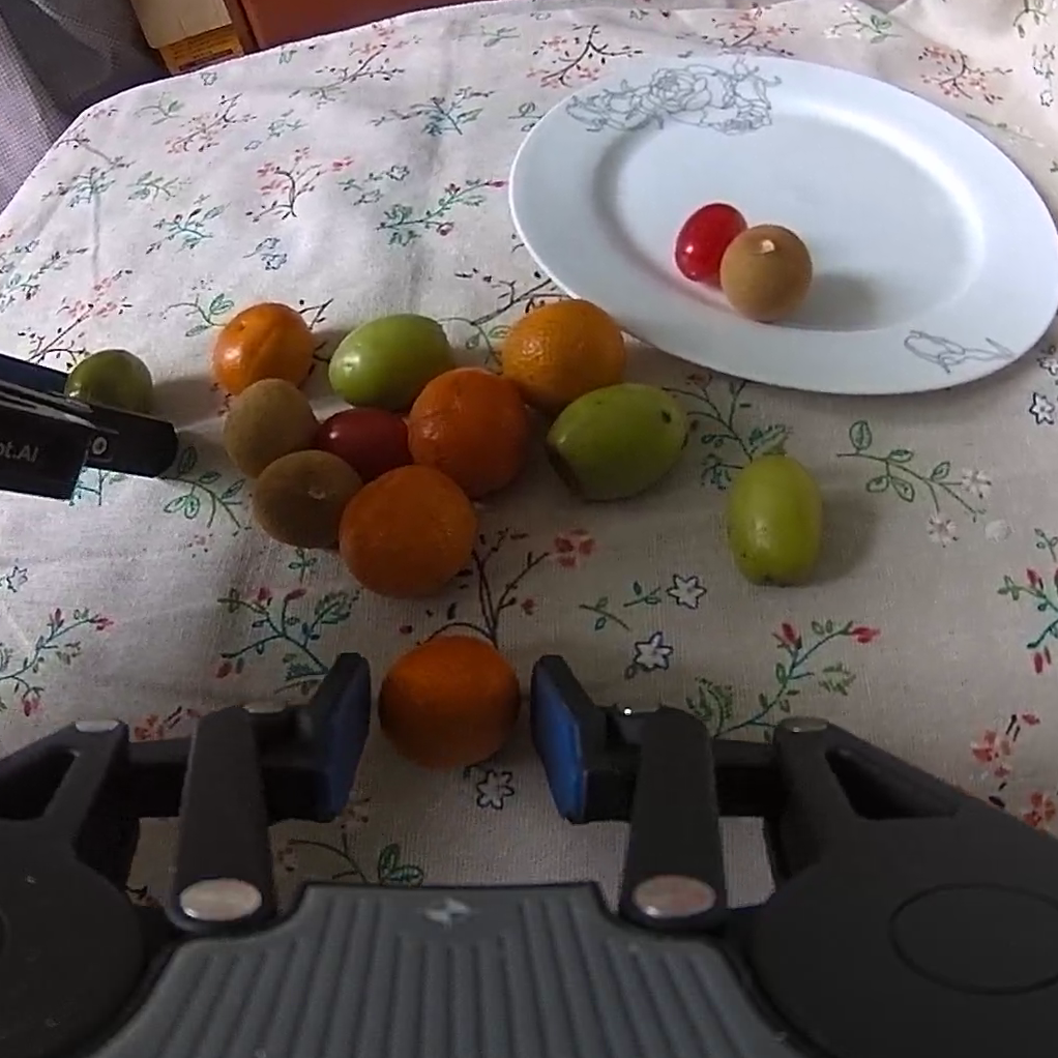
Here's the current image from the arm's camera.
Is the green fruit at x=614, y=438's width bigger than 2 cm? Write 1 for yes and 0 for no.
1
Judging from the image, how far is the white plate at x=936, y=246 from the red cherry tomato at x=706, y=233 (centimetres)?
9.0
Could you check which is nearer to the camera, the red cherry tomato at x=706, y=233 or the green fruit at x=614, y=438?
green fruit
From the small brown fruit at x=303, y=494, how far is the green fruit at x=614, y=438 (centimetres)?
7.8
